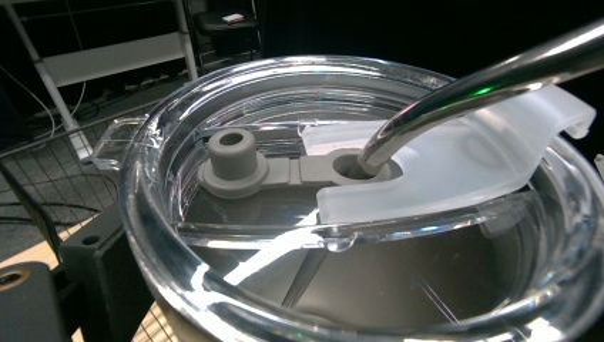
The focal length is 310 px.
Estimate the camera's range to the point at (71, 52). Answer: 63.3 inches
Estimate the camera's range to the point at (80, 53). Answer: 63.7 inches
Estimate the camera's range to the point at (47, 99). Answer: 66.2 inches
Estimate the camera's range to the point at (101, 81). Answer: 75.6 inches
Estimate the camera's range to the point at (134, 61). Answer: 72.6 inches
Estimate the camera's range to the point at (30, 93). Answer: 63.1 inches
